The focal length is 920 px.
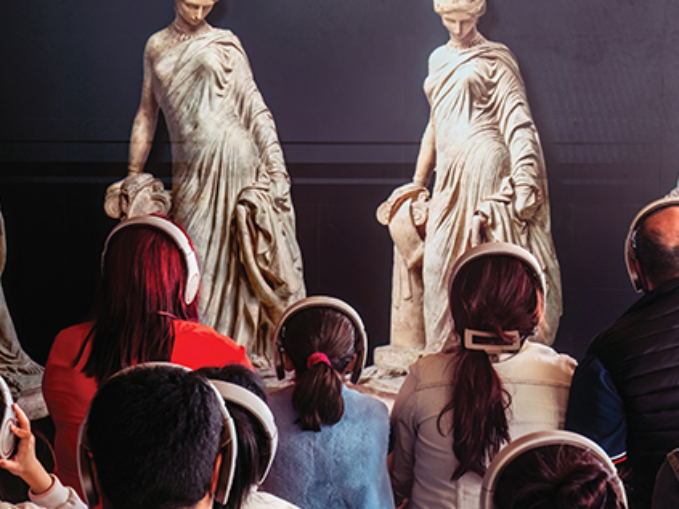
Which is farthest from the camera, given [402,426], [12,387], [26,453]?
[12,387]

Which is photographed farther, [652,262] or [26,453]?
[652,262]

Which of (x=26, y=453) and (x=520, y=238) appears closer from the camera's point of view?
(x=26, y=453)

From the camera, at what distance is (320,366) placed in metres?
2.58

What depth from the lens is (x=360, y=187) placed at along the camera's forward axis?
22.5 ft

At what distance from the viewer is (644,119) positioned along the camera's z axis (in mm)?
7038

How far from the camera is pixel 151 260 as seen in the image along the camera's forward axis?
2.66 m

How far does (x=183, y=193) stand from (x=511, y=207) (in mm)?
2362

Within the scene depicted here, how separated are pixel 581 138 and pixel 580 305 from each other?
49.9 inches

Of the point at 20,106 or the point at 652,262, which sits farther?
the point at 20,106

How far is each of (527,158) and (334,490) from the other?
4576mm

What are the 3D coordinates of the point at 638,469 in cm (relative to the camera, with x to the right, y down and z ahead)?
(87, 62, 268)

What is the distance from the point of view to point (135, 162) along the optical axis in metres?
6.61

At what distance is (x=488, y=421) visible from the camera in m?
2.61

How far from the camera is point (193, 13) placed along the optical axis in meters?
6.59

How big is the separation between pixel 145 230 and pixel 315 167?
164 inches

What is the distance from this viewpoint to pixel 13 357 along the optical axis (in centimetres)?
639

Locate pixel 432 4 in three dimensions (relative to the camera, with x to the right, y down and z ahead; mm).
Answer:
(698, -1880, 6877)

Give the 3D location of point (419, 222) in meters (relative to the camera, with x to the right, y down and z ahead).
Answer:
(0.59, -0.24, 6.73)

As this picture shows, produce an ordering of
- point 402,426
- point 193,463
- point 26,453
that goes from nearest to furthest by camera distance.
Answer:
point 193,463 → point 26,453 → point 402,426

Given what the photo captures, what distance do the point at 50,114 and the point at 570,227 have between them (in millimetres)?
3954

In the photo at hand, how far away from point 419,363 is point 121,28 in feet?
15.8

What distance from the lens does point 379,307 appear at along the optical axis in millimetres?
6901
